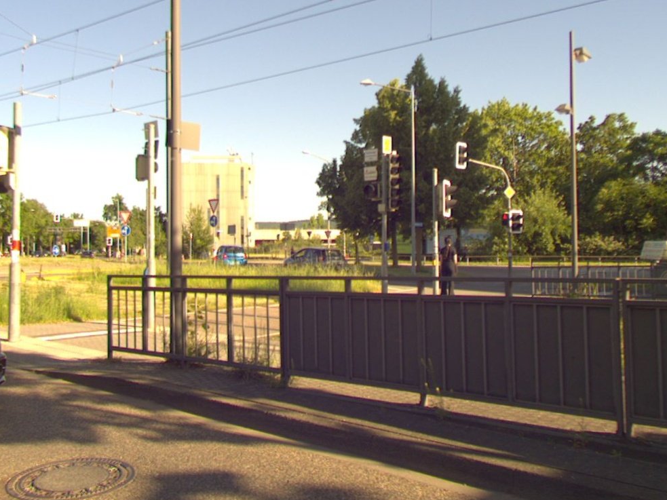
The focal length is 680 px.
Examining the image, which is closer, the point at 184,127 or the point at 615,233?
the point at 184,127

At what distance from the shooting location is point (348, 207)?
41.9 m

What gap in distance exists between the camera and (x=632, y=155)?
6688cm

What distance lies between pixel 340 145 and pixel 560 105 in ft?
115

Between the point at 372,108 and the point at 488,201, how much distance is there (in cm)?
1350

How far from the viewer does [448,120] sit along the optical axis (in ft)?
131

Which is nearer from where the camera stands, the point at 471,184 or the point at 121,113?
the point at 121,113

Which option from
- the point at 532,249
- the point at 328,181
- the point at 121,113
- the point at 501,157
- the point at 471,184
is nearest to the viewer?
the point at 121,113

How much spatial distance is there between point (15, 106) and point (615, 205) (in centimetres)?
6131

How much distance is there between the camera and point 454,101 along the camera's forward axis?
41.1 m

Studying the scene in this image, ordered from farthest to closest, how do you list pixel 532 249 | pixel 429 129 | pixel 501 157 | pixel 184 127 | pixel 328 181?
pixel 501 157 > pixel 532 249 > pixel 328 181 > pixel 429 129 > pixel 184 127

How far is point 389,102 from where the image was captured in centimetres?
4092

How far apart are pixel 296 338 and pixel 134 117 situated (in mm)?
14275

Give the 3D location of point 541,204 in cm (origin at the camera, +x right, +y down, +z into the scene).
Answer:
(1874, -405, 6240)

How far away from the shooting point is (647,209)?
6448 centimetres

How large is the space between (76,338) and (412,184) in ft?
89.2

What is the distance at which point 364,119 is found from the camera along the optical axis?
162ft

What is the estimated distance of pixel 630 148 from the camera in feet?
215

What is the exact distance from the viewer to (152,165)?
1157 cm

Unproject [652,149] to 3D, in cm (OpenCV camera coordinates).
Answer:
(2917, -903, 6390)

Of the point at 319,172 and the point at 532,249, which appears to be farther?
the point at 532,249

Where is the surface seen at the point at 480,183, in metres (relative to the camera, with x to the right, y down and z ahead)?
(8.55, -3.77, 40.08)

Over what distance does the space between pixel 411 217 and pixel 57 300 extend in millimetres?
29077
